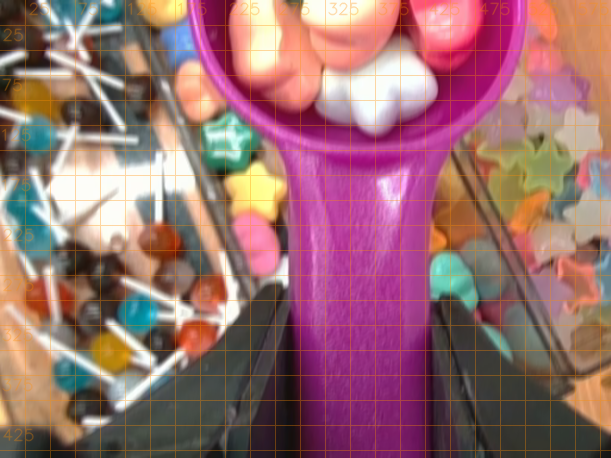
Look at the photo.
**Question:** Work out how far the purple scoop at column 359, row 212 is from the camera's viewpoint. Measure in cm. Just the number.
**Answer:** 11.3

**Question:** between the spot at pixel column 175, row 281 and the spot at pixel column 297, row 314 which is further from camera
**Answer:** spot at pixel column 175, row 281

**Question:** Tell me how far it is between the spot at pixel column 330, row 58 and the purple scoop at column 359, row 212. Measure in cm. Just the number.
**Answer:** 2.3

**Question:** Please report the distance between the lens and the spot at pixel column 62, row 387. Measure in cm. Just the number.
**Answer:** 27.9

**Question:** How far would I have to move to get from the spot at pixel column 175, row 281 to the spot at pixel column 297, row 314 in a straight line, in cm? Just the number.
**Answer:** 17.6

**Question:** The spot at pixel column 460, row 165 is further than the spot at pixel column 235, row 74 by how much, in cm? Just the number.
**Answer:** 17.4

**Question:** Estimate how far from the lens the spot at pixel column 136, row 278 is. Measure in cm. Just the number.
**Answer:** 29.7

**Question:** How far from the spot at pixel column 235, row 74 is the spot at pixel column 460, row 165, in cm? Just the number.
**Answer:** 18.7

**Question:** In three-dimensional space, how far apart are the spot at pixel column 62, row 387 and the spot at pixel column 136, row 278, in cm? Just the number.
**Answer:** 4.7

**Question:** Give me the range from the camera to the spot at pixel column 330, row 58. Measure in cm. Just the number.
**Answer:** 11.2

